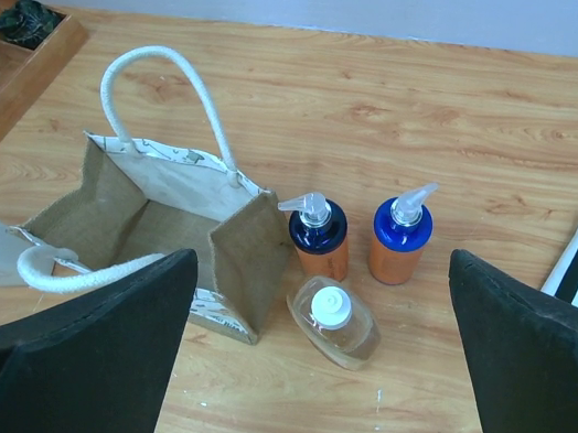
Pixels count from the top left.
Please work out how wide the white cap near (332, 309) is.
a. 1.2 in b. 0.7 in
a.
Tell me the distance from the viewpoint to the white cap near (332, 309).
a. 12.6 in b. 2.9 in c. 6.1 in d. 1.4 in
a.
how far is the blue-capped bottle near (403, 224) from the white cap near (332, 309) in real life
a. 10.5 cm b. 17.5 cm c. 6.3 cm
a.
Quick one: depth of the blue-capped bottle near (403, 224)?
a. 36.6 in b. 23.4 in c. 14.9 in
c.
